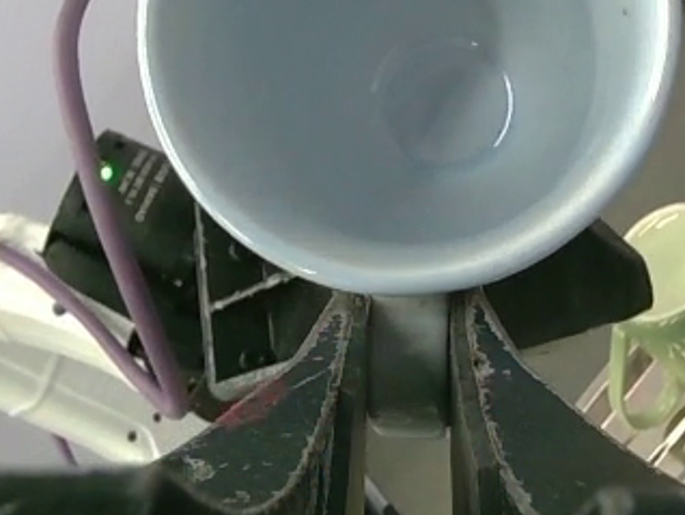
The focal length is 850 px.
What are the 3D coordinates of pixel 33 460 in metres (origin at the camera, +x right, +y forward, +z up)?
(-0.312, 0.913, -0.204)

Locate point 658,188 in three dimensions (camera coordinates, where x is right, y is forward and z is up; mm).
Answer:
(227, 586, 49)

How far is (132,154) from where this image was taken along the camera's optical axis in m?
0.32

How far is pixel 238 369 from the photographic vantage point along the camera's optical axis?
22.7 cm

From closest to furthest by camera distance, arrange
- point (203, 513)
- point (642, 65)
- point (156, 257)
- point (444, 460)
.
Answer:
point (203, 513)
point (642, 65)
point (156, 257)
point (444, 460)

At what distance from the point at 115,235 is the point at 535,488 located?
257mm

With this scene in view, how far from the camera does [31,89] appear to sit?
0.81 metres

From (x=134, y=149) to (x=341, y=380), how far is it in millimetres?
242

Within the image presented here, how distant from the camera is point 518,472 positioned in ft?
0.24

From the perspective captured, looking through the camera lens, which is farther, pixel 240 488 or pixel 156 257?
pixel 156 257

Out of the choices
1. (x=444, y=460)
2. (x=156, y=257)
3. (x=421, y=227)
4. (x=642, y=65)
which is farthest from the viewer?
(x=444, y=460)

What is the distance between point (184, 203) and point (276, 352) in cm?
10.9

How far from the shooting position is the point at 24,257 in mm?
406

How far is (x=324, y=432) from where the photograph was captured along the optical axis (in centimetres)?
8.8

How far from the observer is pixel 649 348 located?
435 mm

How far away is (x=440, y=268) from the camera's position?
0.429ft

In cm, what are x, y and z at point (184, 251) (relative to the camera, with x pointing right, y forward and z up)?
(-5.6, 31.3, 0.3)

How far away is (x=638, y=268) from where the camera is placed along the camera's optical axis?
0.19 m

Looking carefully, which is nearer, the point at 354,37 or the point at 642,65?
the point at 642,65

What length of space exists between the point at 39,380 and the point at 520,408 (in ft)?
1.60

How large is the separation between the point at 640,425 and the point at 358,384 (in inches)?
16.34

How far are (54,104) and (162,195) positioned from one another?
1.808ft

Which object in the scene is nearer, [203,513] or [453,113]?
[203,513]
